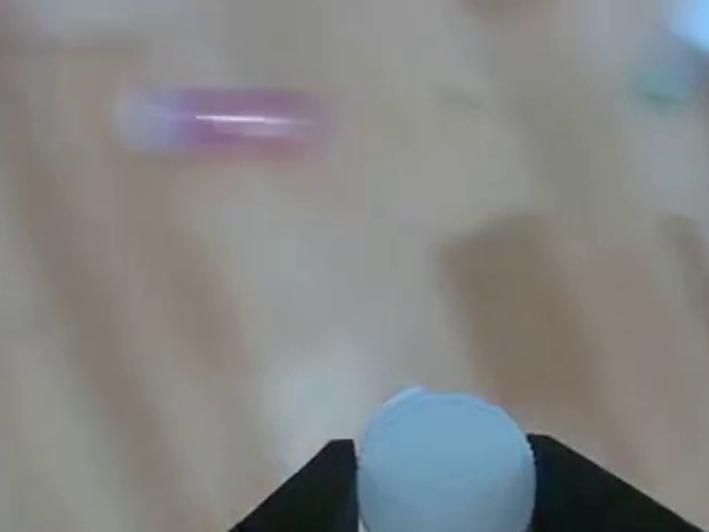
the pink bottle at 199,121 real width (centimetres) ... 3
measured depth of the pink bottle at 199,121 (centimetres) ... 30
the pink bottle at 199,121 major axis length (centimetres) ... 9
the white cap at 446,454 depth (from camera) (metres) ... 0.09
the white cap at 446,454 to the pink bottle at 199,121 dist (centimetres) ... 25
